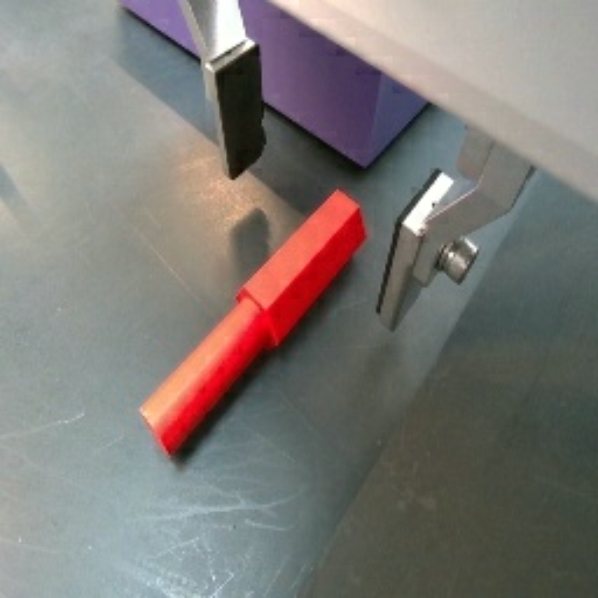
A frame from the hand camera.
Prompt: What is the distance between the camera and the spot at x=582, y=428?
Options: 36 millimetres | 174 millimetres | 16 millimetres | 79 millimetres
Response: 79 millimetres

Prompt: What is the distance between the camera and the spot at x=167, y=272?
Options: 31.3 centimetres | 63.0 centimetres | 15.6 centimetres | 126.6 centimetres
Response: 15.6 centimetres

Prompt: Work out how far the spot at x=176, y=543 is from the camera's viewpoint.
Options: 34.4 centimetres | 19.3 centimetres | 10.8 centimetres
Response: 10.8 centimetres

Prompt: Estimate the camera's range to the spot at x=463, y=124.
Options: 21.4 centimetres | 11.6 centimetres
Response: 21.4 centimetres

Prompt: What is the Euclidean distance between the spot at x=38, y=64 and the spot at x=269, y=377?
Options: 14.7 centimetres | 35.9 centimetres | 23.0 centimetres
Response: 23.0 centimetres

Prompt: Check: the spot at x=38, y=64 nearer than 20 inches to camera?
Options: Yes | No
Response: Yes

